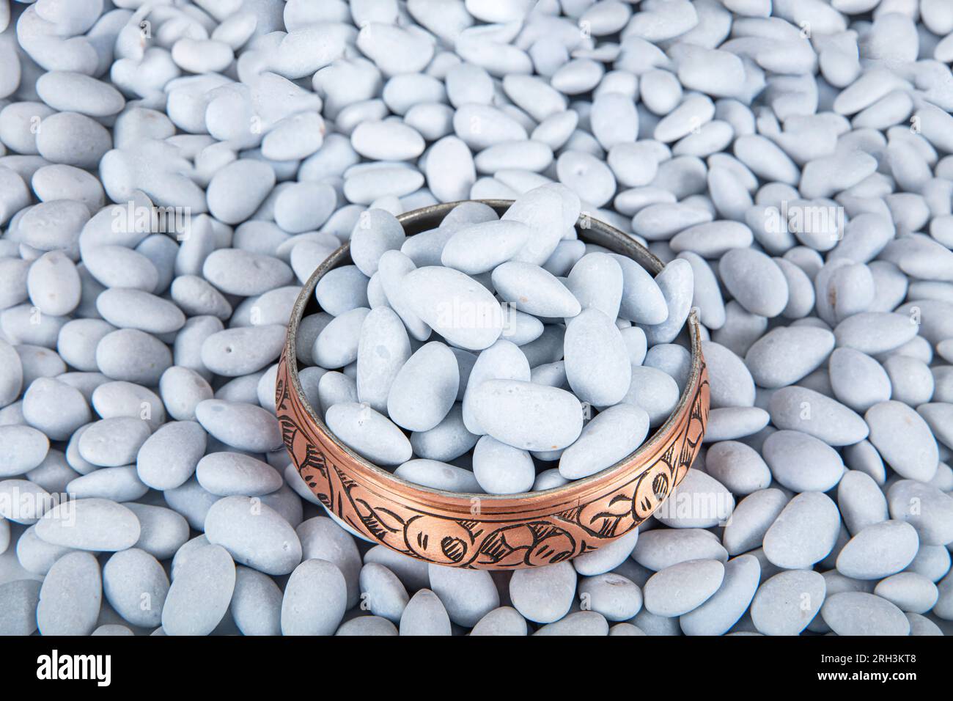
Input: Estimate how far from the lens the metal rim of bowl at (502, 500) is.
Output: 27.1 cm
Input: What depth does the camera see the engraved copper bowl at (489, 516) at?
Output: 27.3 cm
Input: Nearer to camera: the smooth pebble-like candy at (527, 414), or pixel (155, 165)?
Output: The smooth pebble-like candy at (527, 414)
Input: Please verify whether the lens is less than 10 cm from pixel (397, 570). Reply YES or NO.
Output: NO
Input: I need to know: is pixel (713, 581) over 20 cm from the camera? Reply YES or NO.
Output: YES
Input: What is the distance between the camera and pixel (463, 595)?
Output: 29.4 cm
